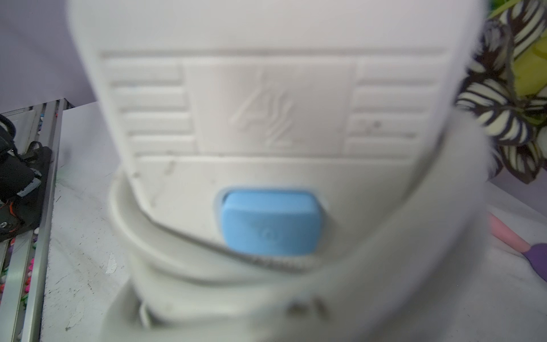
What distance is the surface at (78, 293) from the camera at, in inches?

about 10.2 in

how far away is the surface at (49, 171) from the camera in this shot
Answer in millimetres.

about 366 mm

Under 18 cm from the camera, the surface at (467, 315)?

no

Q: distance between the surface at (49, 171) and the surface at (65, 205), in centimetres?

about 8.3 cm

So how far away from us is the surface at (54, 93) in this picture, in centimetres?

about 54.1 cm

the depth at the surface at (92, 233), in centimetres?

about 31.1 cm

